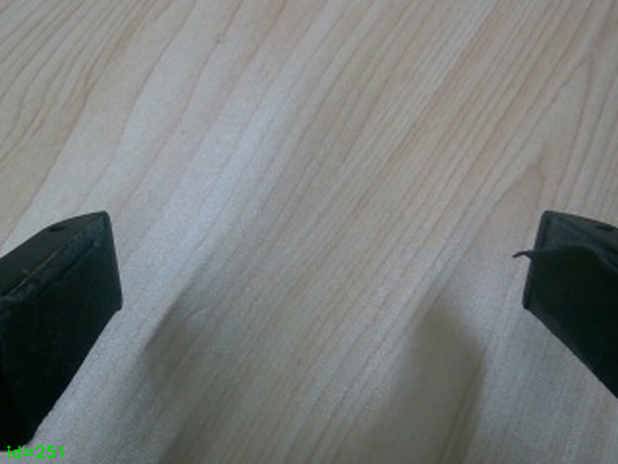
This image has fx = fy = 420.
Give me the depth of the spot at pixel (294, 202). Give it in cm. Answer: 12.3
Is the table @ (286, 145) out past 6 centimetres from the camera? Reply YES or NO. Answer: YES
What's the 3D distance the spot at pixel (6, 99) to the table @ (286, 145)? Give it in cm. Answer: 9.4
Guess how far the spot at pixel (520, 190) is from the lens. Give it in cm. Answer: 12.9
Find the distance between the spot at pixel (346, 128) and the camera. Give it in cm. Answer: 13.4
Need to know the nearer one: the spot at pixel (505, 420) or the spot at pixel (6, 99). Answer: spot at pixel (505, 420)
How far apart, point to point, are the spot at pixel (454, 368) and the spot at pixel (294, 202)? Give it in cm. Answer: 6.2
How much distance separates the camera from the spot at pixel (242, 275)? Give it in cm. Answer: 11.4
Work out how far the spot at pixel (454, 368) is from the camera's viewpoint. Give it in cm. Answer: 10.8
